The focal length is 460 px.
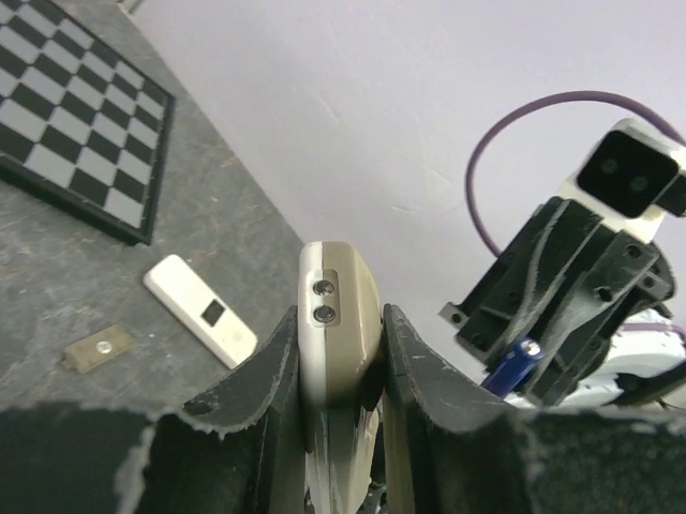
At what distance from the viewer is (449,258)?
773 mm

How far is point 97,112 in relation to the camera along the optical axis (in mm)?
511

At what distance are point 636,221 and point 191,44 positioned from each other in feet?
2.493

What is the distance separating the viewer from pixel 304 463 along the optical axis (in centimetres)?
11.3

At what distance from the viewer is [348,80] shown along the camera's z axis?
739 mm

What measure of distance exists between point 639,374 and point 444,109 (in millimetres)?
450

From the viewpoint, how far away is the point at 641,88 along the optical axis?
642 mm

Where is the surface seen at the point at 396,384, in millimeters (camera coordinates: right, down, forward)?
(11, 25, 92)

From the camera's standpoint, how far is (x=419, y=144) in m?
0.737

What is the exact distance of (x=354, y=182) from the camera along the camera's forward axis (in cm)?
78.0

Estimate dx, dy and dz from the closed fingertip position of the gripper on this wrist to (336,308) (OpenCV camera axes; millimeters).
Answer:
(-3, -7, -37)

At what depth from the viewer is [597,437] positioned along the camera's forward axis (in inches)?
1.27

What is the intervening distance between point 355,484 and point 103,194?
42.4 cm

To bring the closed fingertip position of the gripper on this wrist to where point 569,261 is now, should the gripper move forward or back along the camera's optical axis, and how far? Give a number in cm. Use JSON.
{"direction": "forward", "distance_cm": 7.9}

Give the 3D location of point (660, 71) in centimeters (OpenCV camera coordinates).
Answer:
(44.3, -25.9, 63.1)

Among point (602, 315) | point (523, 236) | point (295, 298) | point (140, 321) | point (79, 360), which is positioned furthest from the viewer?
point (295, 298)

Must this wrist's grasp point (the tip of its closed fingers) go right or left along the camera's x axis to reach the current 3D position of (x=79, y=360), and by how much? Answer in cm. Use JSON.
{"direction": "left", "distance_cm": 20.2}

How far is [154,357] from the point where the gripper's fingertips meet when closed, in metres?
0.322

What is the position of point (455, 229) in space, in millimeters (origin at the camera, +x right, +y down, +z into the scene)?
(184, -45, 758)

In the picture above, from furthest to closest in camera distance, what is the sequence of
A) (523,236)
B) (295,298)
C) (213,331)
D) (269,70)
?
(269,70) → (295,298) → (213,331) → (523,236)

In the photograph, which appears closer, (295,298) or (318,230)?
(295,298)

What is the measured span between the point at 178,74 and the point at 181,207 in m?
0.357

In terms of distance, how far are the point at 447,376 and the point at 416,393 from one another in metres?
0.011

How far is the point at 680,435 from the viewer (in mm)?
32

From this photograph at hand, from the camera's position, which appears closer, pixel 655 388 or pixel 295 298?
pixel 655 388

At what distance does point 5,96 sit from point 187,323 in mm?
262

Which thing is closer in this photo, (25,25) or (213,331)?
(213,331)
